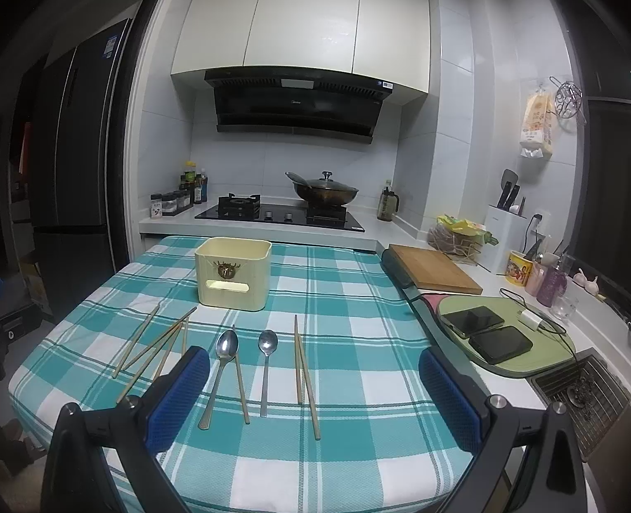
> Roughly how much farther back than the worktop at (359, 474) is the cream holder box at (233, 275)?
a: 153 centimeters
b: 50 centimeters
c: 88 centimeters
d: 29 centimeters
d
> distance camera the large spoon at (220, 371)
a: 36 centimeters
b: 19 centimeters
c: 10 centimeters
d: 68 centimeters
a
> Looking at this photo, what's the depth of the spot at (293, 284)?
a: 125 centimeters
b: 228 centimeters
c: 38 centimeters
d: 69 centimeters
d
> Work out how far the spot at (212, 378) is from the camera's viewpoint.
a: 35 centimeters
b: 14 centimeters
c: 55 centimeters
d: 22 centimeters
a
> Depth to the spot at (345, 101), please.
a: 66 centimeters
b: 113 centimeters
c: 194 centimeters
b
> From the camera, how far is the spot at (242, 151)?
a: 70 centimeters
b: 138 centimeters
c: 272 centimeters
b
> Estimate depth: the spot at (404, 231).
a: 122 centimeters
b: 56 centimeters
a
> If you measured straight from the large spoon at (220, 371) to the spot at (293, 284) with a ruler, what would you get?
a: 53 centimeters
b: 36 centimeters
b
